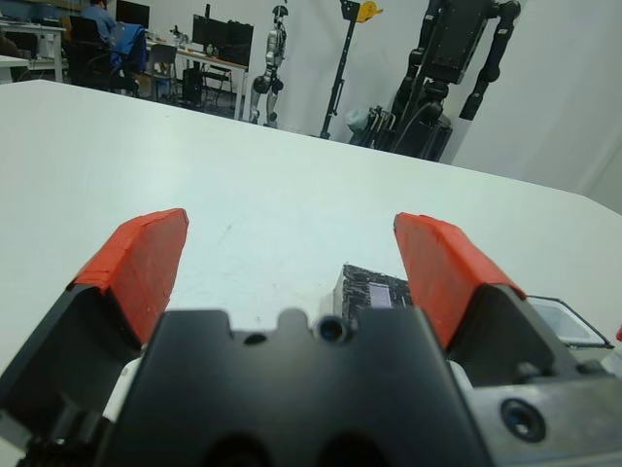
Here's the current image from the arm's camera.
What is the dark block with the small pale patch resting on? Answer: The dark block is resting on the white table.
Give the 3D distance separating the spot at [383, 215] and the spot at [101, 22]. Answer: 294 cm
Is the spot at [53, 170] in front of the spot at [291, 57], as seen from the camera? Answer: Yes
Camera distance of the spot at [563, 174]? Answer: 266 cm
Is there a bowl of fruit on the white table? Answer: No, there isn't.
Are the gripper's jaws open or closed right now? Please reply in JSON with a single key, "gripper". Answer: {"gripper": "open"}
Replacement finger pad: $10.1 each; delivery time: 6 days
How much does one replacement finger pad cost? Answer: $10.1
